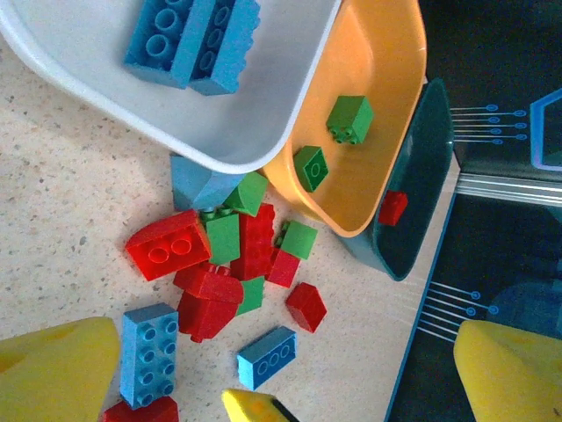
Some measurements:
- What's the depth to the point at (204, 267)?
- 248 mm or so.
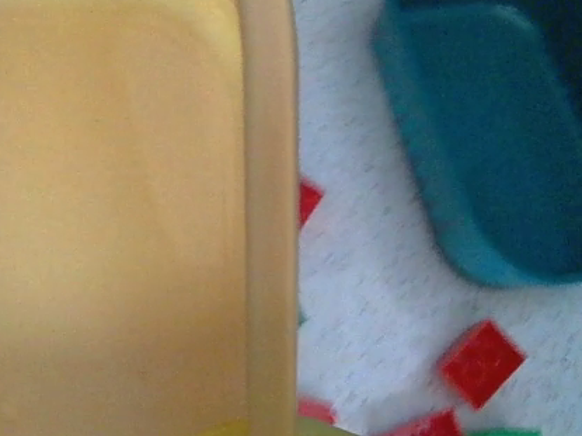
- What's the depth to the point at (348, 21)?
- 421 mm or so.
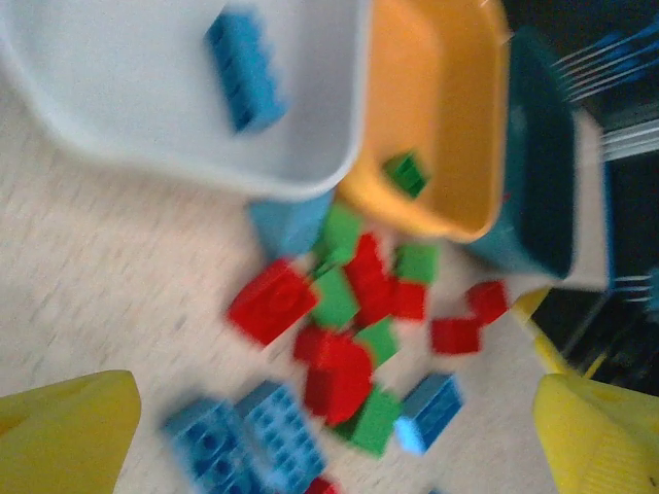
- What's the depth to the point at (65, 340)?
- 187 mm or so.
